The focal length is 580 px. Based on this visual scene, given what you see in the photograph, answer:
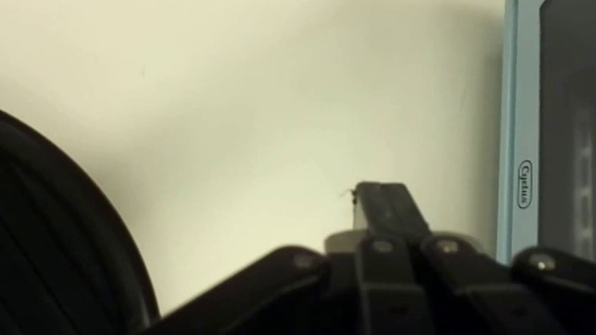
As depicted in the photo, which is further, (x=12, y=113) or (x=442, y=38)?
(x=442, y=38)

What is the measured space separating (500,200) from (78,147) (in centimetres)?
21.3

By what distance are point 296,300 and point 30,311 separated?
17.6 centimetres

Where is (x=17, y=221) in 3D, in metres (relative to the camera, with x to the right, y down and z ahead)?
(-0.123, 0.024, 0.249)

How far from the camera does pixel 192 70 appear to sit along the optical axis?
29.8cm

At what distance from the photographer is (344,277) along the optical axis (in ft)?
0.413

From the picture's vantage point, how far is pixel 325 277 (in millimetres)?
122

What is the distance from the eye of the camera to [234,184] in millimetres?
290

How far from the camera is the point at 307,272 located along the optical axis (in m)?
0.117

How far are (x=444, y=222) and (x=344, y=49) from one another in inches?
4.47

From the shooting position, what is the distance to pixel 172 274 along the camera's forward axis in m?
0.269

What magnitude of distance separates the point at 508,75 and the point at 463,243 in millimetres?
218

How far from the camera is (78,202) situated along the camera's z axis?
23.6 cm

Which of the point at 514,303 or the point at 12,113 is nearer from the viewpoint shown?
the point at 514,303

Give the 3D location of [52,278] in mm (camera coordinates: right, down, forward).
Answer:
(-107, 48, 249)

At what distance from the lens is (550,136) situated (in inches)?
11.90

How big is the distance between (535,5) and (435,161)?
0.335 ft

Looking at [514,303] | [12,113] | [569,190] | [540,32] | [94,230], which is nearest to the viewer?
[514,303]

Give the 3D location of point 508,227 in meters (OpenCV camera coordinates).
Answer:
(0.107, 0.031, 0.299)

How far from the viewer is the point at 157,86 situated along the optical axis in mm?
289

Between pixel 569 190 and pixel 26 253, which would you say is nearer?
pixel 26 253

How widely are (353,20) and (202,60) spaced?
97 mm

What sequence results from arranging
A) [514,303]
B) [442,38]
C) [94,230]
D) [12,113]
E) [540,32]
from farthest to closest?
[442,38] → [540,32] → [12,113] → [94,230] → [514,303]
